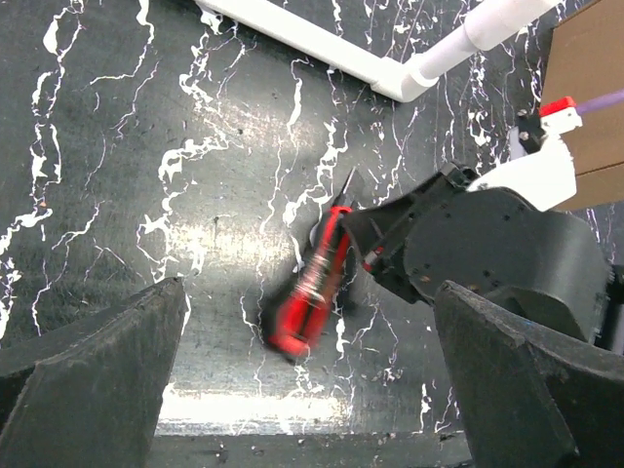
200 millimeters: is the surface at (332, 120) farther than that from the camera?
Yep
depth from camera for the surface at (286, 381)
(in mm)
Estimated at 348 millimeters.
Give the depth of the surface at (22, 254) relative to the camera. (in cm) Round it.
Roughly 29 centimeters.
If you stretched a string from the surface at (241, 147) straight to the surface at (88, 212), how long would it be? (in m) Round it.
About 0.13 meters apart.
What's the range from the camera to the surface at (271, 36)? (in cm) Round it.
I'd estimate 38 centimeters.
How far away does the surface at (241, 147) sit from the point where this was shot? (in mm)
364 millimeters from the camera.
